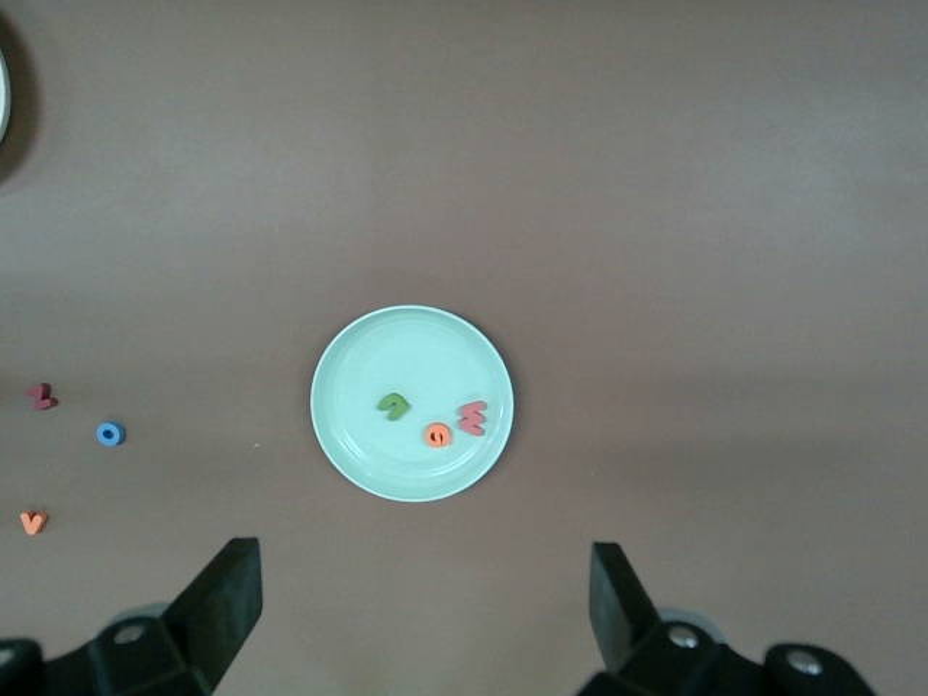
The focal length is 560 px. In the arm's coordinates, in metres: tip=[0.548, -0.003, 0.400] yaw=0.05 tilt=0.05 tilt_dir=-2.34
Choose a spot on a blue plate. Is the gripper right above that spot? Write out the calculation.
Blue plate: at (424, 358)
Spot straight below the gripper: (466, 351)
Error right in the image ≈ -0.043 m
Error up in the image ≈ -0.008 m
Image right, in the arm's axes = (cos(yaw), sin(yaw)) = (cos(0.05), sin(0.05)) = (0.999, 0.050)
Image up, in the arm's axes = (-sin(yaw), cos(yaw)) = (-0.050, 0.999)
Move = error right × image right + error up × image up = -0.043 × (0.999, 0.050) + (-0.008) × (-0.050, 0.999) = (-0.043, -0.010) m
Goal = tip + move = (0.548, -0.003) + (-0.043, -0.010) = (0.505, -0.013) m
Length of the move = √((-0.043)² + (-0.010)²) = 0.044 m
Lined up (within 0.02 m)? 0.044 ≥ 0.02, so no
